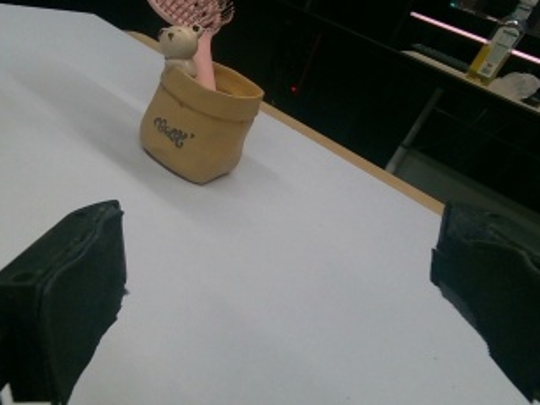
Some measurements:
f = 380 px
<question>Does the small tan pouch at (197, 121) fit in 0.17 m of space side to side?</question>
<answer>Yes.</answer>
